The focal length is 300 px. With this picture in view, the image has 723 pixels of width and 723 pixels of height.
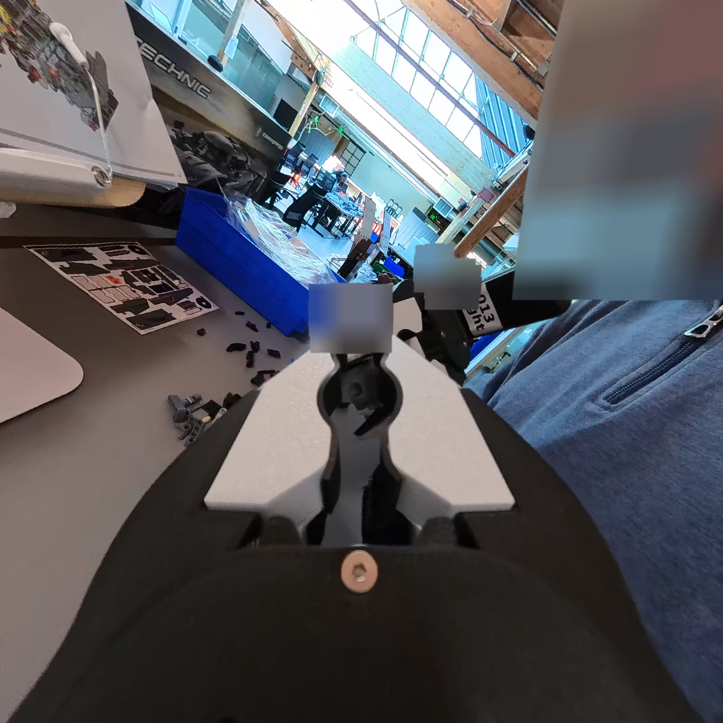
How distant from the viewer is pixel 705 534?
0.575ft

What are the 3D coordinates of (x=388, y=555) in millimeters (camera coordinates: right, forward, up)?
(5, 51, -33)

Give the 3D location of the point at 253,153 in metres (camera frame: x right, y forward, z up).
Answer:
(-0.210, 0.591, 0.406)

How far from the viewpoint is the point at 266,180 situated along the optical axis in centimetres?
66.5

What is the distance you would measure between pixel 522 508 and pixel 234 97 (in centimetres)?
66.9

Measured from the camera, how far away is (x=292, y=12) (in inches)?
187.22

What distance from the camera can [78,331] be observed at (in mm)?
309

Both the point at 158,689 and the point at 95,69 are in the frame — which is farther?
the point at 95,69

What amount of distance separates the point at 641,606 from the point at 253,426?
0.826ft

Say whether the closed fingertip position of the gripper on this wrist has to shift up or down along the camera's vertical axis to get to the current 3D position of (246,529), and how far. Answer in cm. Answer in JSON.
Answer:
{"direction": "down", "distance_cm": 4.8}

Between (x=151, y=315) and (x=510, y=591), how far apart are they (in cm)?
45.9

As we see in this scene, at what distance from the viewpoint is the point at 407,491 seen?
0.07 m

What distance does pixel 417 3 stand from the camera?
122.94 inches

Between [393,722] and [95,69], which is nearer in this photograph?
[393,722]

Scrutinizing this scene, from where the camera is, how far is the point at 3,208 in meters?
0.19

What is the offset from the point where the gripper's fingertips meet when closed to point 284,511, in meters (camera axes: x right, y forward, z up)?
(-0.016, -0.087, -0.047)

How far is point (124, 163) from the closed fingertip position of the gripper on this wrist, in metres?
0.24

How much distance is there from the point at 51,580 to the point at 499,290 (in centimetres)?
34.9

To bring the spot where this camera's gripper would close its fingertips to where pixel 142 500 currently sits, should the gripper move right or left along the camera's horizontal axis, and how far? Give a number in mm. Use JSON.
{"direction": "left", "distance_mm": 46}

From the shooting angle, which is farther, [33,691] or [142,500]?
[142,500]

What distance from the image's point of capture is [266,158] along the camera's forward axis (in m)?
0.62

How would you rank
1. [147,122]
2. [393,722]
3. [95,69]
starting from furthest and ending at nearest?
[147,122]
[95,69]
[393,722]

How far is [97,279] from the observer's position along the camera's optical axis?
0.37 m

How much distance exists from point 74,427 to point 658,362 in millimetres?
474

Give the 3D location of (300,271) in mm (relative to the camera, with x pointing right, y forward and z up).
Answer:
(-107, 533, 159)

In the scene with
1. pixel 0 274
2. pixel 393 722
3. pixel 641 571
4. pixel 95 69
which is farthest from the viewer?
pixel 0 274

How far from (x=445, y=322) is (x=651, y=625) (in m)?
0.22
